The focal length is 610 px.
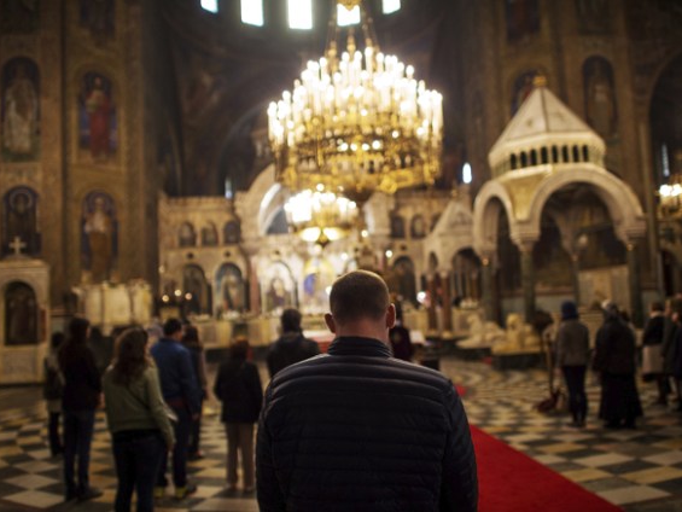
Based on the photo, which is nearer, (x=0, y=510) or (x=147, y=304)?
(x=0, y=510)

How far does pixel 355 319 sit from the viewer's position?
178cm

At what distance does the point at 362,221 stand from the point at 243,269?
1433cm

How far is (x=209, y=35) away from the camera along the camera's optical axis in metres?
26.2

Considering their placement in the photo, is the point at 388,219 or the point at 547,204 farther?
the point at 388,219

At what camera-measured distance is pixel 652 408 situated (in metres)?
8.13

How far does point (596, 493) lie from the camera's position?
15.2ft

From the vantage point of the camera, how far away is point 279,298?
78.9ft

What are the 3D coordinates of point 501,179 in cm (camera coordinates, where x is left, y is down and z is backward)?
(-364, -174, -1381)

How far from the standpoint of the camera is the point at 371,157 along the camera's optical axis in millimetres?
9804

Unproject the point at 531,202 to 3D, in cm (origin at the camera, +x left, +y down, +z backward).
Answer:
(-405, -114, -1293)

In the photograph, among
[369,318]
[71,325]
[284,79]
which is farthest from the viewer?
[284,79]

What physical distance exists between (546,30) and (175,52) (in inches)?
553

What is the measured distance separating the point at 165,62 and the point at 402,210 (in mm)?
10522

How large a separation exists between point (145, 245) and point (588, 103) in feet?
45.0

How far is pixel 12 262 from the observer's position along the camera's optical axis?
1521cm

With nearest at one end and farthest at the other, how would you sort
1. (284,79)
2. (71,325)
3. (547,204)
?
(71,325), (547,204), (284,79)

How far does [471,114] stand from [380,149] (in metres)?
12.5

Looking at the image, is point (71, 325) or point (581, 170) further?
point (581, 170)

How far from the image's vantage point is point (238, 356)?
517 cm

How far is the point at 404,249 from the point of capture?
23.8 metres

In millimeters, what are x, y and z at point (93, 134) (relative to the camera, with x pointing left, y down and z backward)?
(7182, -3523, -18012)

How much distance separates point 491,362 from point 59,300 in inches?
456
